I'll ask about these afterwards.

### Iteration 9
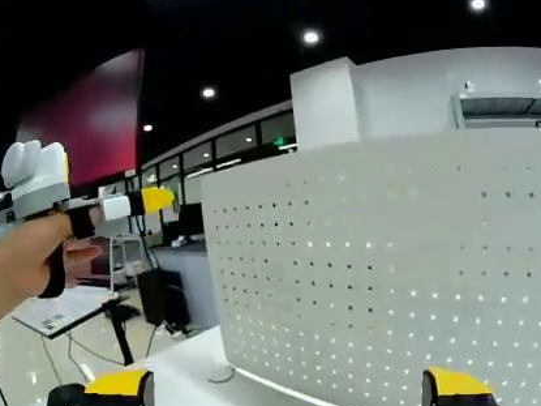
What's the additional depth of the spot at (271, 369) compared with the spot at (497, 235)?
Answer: 20.1 cm.

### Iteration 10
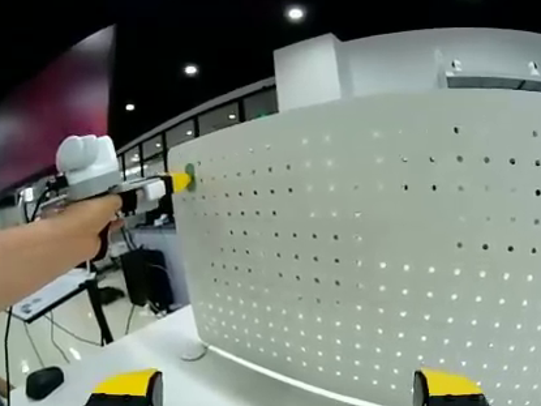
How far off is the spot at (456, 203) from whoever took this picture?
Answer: 20.2 cm.
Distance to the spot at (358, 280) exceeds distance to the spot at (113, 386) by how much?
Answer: 19.5 cm.
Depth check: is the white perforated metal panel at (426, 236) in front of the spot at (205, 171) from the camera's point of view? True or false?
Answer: True.
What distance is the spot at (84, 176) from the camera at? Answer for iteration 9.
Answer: 59.6 cm.

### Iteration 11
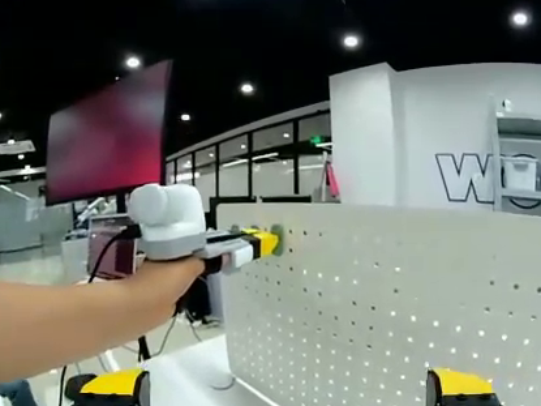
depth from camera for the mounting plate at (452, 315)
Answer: 20.8 cm.
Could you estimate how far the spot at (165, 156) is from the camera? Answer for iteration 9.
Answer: 551.8 cm.
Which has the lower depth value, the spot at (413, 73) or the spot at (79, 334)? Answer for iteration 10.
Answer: The spot at (79, 334).
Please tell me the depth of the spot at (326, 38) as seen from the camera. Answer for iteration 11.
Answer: 278.6 cm.
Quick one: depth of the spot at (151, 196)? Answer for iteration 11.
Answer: 28.8 cm.
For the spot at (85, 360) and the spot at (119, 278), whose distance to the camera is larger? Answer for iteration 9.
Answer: The spot at (119, 278).
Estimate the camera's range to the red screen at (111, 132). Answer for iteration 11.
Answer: 68.4 cm.
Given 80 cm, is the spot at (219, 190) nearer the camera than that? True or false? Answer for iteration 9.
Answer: True.
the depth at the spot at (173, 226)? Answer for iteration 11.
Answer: 29.8 cm.
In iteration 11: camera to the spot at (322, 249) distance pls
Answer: 33.1 cm.
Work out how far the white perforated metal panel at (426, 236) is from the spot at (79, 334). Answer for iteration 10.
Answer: 282.8 cm.
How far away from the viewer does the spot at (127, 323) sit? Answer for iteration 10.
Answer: 213.1 cm.
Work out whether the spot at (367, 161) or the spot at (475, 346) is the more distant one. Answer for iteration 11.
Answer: The spot at (367, 161).
